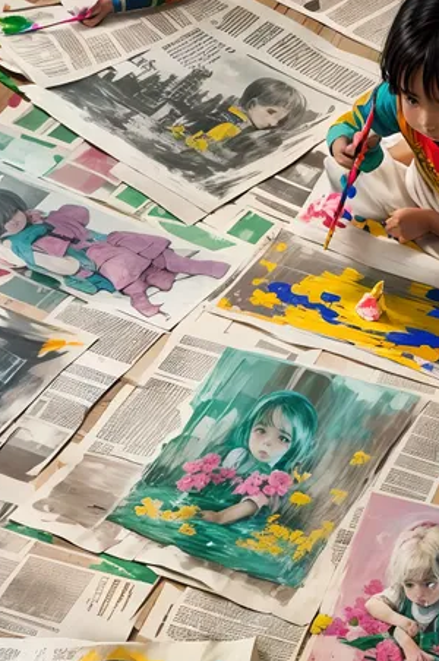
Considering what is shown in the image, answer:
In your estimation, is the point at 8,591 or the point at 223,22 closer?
the point at 8,591

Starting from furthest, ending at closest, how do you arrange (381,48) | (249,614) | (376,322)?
(381,48) > (376,322) > (249,614)

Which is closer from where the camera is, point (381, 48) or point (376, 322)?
point (376, 322)

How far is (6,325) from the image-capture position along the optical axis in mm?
1548

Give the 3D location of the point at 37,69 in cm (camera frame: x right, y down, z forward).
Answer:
(-30, -43, 189)

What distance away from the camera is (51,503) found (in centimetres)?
136

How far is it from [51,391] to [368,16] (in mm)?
948

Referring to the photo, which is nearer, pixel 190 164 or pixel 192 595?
pixel 192 595

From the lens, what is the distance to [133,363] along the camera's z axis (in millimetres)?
1506

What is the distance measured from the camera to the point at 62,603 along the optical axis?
1.27m

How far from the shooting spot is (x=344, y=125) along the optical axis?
5.38 feet

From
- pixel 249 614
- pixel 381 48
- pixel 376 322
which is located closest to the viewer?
pixel 249 614

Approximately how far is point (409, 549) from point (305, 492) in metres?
0.14

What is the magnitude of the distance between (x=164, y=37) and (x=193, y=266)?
54cm

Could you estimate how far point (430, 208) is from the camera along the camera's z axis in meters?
1.63

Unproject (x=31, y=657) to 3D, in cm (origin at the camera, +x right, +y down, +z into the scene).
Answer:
(-21, 36, 121)

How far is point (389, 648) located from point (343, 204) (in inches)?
26.5

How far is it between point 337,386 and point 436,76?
1.33 ft

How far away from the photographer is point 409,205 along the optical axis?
1.65 metres

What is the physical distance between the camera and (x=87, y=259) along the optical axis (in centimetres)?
162

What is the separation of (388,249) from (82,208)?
1.49 feet

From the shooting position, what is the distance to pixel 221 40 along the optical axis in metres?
1.95

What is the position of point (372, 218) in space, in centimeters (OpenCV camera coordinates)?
(22, -16, 166)
